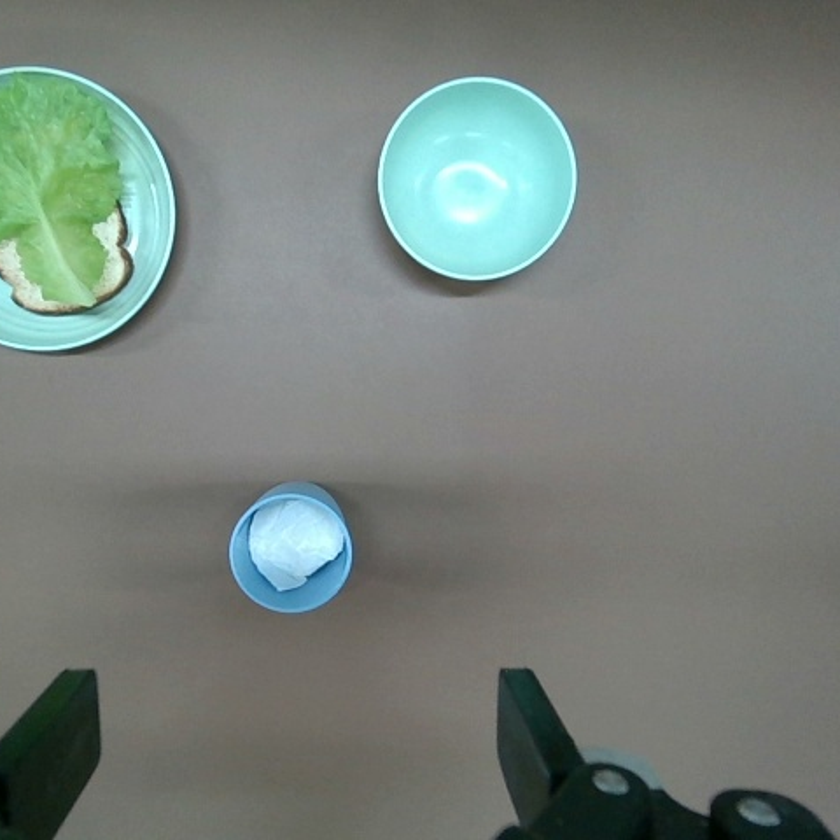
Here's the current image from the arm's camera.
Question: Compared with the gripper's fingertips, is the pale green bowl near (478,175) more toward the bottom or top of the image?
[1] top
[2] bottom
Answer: 1

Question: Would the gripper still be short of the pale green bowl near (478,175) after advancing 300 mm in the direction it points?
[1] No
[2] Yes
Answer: 2

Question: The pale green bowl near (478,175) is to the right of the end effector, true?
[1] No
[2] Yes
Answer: 2

